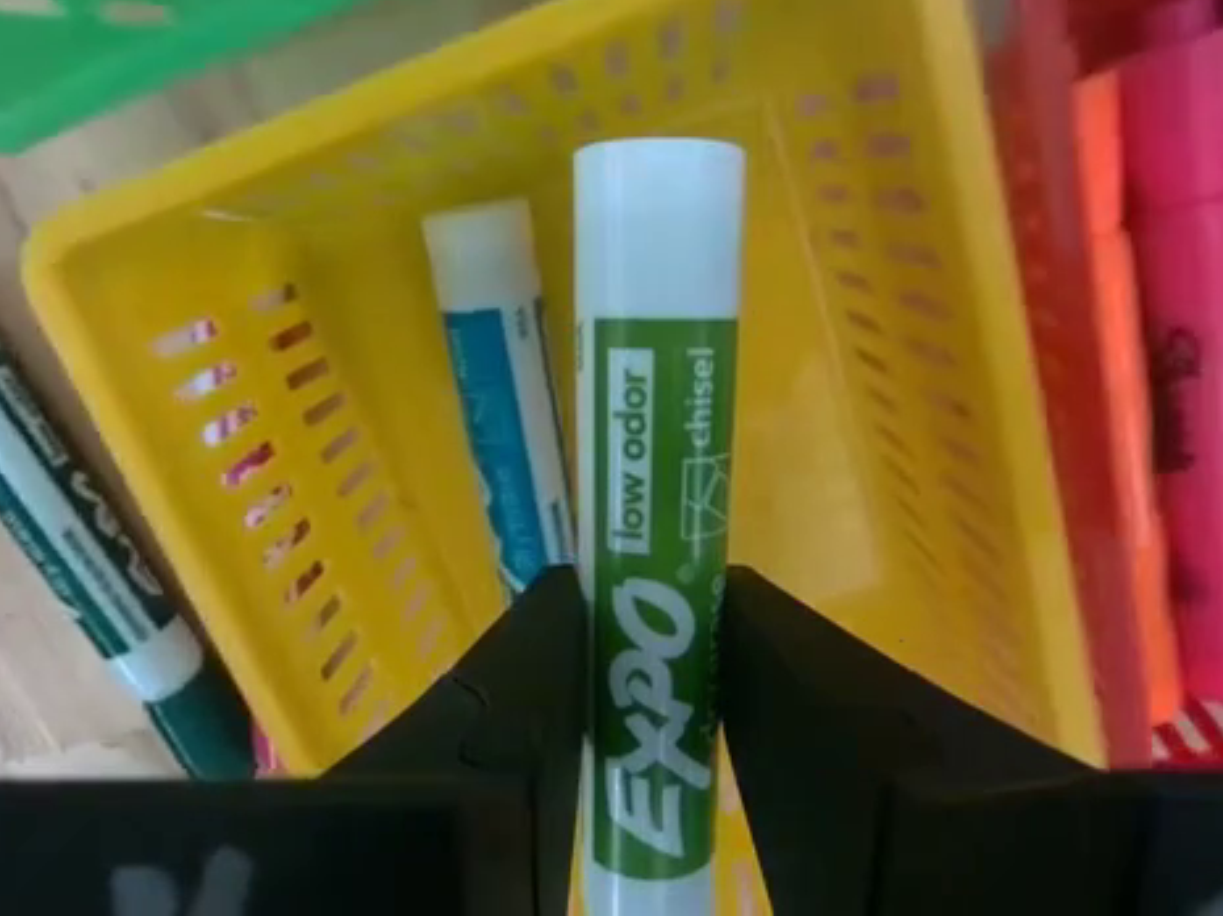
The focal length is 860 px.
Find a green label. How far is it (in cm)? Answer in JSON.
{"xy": [658, 419], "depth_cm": 8.6}
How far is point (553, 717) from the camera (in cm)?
7.0
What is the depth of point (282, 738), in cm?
13.3
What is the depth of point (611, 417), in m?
0.087
